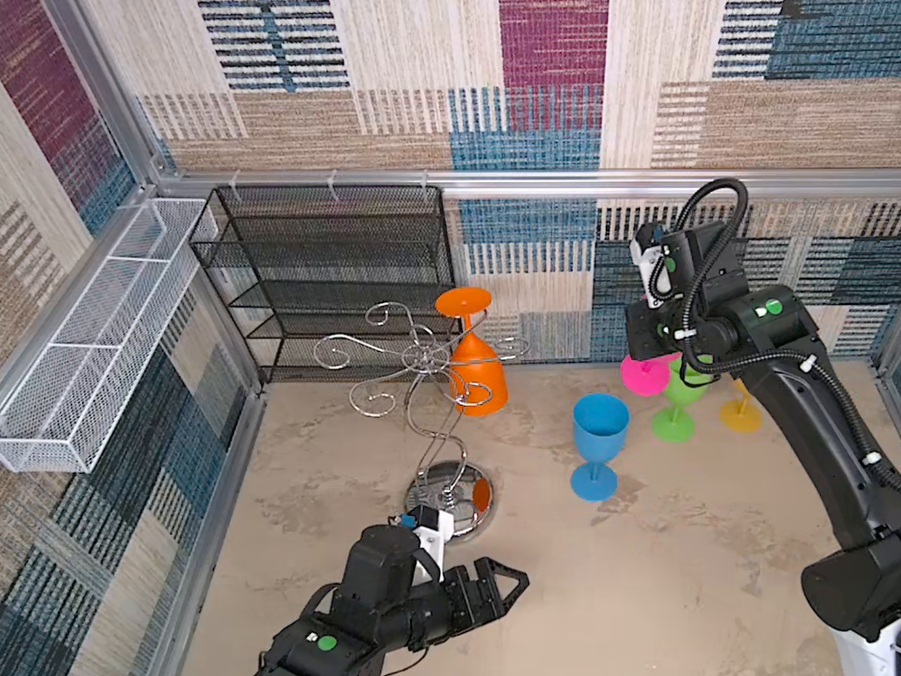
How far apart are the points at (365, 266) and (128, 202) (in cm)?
33.7
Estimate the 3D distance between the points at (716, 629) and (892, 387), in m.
0.666
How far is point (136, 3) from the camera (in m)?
0.788
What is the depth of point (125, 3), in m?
0.790
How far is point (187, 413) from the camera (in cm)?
105.1
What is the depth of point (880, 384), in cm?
125.0
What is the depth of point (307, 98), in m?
0.879
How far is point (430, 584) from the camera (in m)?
0.657
